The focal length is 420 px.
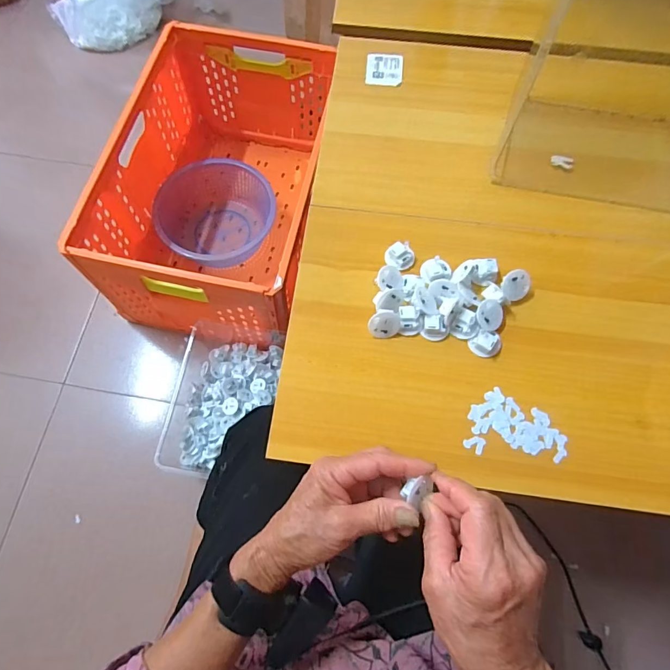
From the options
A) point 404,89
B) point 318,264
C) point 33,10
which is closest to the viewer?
point 318,264

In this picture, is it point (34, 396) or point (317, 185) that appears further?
point (34, 396)

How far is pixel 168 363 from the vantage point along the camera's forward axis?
990 mm

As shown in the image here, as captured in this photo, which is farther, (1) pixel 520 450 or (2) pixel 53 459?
(2) pixel 53 459

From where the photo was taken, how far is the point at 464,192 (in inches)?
21.06

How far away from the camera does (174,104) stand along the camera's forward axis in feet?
3.261

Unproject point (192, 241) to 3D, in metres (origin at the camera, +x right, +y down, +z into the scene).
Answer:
(-0.355, -0.230, 1.040)

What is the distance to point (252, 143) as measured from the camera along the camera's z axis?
117.2cm

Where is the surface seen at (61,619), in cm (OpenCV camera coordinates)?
(-52.1, 54.2, 75.8)

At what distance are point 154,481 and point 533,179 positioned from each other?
86.1 centimetres

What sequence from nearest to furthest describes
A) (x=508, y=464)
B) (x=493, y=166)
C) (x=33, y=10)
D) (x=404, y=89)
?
(x=508, y=464) < (x=493, y=166) < (x=404, y=89) < (x=33, y=10)

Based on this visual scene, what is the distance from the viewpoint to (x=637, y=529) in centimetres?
86.8

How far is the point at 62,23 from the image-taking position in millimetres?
1233

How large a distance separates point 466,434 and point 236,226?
2.794 ft

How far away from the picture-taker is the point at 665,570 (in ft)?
2.781

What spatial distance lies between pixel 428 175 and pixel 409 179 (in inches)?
0.96

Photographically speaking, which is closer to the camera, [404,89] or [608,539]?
[404,89]

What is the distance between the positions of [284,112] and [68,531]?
3.548 feet

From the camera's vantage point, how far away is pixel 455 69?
1.992 feet

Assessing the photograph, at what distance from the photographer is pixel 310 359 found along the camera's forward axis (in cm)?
43.9

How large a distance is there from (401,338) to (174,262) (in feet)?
2.524

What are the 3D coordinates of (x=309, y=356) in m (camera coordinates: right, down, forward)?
(-0.028, 0.023, 0.441)

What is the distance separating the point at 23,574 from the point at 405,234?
37.52 inches
